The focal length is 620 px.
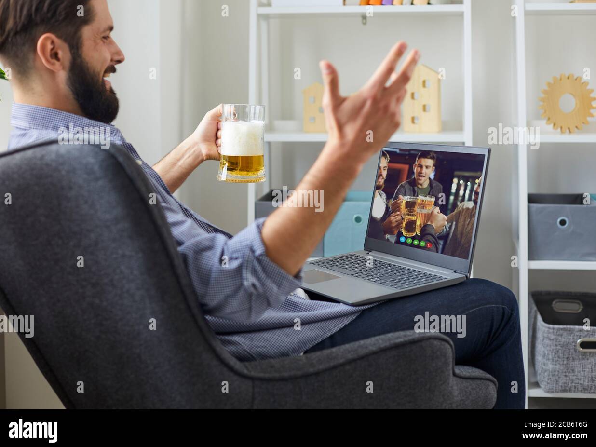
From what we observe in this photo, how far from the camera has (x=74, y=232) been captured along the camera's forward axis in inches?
27.5

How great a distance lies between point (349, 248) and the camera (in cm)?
188

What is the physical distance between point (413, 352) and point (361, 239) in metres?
1.06

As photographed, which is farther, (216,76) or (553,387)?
(216,76)

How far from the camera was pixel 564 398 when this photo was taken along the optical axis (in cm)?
202

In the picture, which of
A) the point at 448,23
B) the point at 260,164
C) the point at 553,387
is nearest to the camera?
the point at 260,164

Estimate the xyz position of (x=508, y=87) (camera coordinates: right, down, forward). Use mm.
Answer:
(725, -469, 2124)

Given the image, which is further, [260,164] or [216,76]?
[216,76]

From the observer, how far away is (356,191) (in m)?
2.09

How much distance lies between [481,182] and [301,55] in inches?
42.7

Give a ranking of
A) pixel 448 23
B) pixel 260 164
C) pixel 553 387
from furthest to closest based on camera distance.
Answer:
pixel 448 23 → pixel 553 387 → pixel 260 164

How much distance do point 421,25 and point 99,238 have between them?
5.63 ft

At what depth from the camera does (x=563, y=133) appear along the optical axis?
1850 mm

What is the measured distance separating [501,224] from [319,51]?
0.89 meters

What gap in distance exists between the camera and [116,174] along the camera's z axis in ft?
2.26

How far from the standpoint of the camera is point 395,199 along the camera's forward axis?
4.78 ft

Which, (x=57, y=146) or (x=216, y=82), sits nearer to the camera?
(x=57, y=146)

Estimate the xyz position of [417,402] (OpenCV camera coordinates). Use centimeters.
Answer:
(16, 25, 85)

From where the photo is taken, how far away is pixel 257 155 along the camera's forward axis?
3.85 feet

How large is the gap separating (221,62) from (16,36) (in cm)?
134

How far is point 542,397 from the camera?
1920 millimetres

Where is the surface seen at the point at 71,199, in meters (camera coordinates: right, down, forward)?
(-0.25, -0.03, 0.69)

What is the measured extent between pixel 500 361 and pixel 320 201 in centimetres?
55
